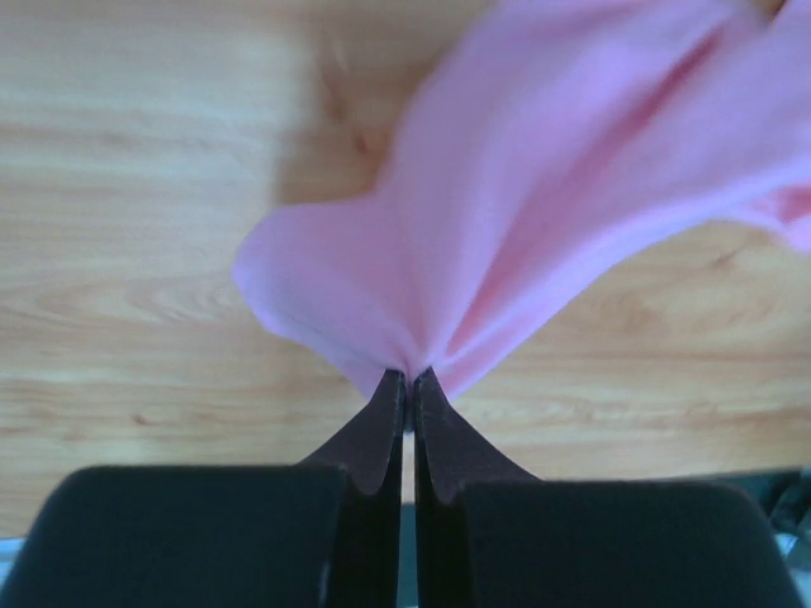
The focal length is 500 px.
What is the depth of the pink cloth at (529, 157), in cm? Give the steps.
Actual span ≈ 16.7 cm
Endpoints: (475, 25), (583, 288)
Span in pixels = sqrt((583 - 475)^2 + (288 - 25)^2) = 284 px
Depth = focal length * actual span / span in pixels = 500 * 16.7 / 284 = 29.4 cm
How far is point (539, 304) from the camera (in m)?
0.304
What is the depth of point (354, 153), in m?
0.256
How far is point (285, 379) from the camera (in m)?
0.305
